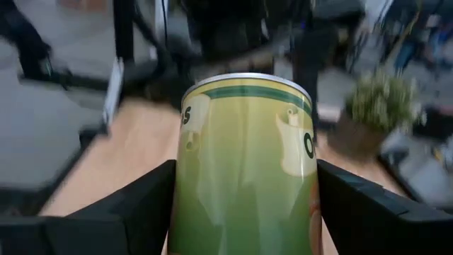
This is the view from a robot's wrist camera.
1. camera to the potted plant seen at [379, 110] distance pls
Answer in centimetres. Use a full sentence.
The potted plant seen at [379, 110] has a depth from the camera of 51.9 cm.
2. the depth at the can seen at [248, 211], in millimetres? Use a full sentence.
The can seen at [248, 211] lies at roughly 72 mm from the camera.
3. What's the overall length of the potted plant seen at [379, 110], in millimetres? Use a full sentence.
Taking its longest dimension, the potted plant seen at [379, 110] measures about 214 mm.
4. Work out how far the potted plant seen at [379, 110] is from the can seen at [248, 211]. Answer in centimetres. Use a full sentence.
The straight-line distance between the potted plant seen at [379, 110] and the can seen at [248, 211] is 56.8 cm.
